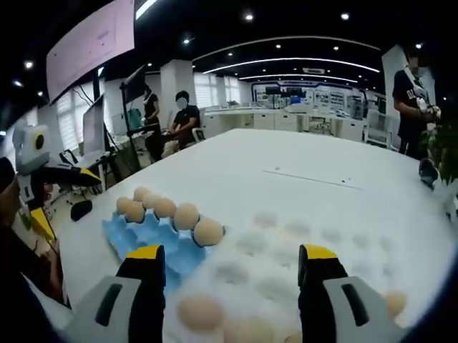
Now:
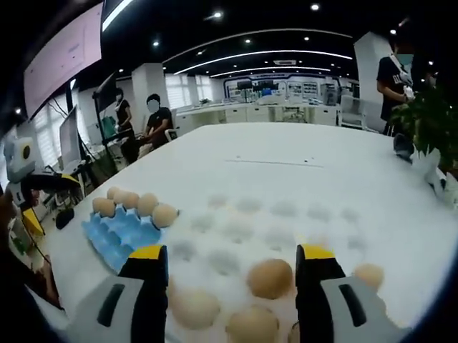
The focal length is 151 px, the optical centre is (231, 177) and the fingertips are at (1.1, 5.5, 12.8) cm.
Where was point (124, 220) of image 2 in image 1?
[156, 229]
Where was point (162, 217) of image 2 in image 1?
[205, 233]
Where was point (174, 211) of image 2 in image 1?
[218, 226]
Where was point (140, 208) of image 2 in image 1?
[177, 219]
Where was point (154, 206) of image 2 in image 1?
[197, 219]
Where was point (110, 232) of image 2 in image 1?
[139, 243]
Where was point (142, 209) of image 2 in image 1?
[179, 221]
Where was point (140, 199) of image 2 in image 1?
[178, 208]
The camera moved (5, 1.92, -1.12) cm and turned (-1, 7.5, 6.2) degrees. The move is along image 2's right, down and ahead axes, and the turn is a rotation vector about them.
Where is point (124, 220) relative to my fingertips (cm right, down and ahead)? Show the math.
Match in image 1: (156, 229)
Lens distortion: too large to triangulate
Depth ≈ 21.2 cm
Right of the camera ≈ -19.0 cm
Down from the camera ≈ 7.7 cm
From the fingertips = (right, down, depth) - fingertips = (-19.0, 7.7, 21.2) - (1.1, 5.5, 12.8) = (-20.1, 2.2, 8.4) cm
Would the fingertips close on that exact spot? no
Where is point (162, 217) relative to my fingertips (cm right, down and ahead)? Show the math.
Match in image 1: (205, 233)
Lens distortion: too large to triangulate
Depth ≈ 20.0 cm
Right of the camera ≈ -10.1 cm
Down from the camera ≈ 6.0 cm
From the fingertips = (right, down, depth) - fingertips = (-10.1, 6.0, 20.0) - (1.1, 5.5, 12.8) = (-11.2, 0.5, 7.2) cm
Would the fingertips close on that exact spot? no
